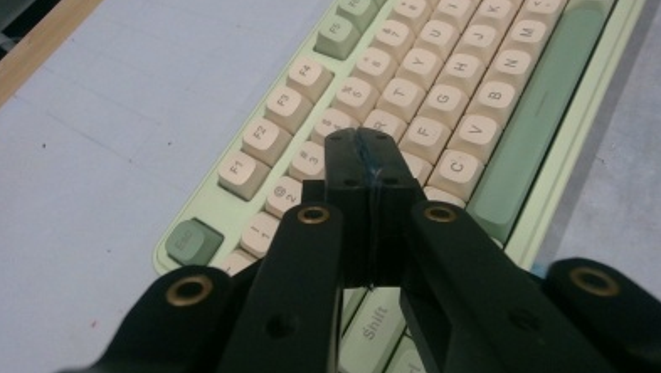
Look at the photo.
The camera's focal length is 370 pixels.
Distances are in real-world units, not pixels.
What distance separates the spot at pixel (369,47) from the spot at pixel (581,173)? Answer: Approx. 11.2cm.
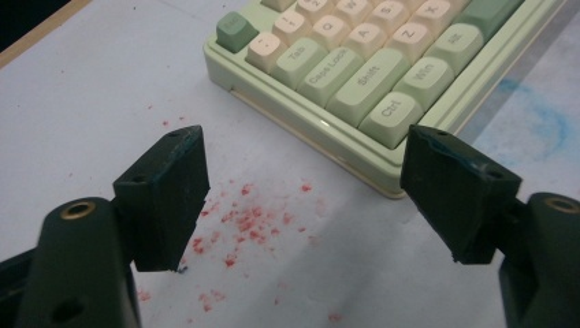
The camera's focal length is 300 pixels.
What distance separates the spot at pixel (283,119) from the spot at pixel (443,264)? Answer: Approx. 10.0cm.
